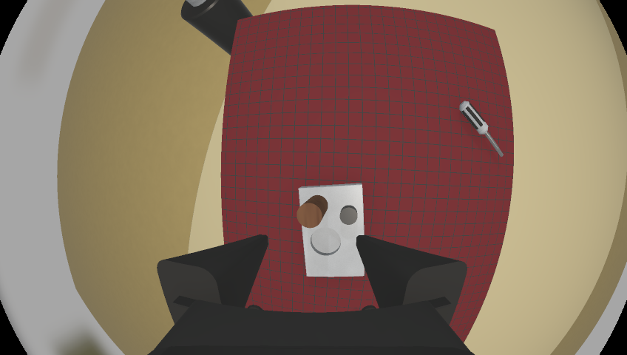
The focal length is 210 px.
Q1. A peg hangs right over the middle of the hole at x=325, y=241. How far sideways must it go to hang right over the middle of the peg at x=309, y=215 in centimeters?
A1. 4 cm

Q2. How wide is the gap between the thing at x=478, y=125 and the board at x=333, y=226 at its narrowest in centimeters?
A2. 13 cm

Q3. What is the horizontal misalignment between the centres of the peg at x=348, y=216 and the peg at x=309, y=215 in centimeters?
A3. 3 cm

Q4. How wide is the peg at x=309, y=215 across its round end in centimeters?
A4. 2 cm

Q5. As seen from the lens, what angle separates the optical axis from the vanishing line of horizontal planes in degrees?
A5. 79 degrees

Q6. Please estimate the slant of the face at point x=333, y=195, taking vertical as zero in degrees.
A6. 90 degrees

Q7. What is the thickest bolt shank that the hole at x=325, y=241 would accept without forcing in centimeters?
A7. 3 cm

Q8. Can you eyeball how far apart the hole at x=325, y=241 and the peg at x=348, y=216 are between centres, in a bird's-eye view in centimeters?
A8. 4 cm

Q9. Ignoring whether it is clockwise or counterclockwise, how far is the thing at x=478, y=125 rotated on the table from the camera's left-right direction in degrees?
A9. 44 degrees

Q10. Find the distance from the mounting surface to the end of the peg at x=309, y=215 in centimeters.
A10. 4 cm

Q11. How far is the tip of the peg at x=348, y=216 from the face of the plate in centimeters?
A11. 1 cm

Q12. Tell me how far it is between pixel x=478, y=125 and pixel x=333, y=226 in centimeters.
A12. 19 cm

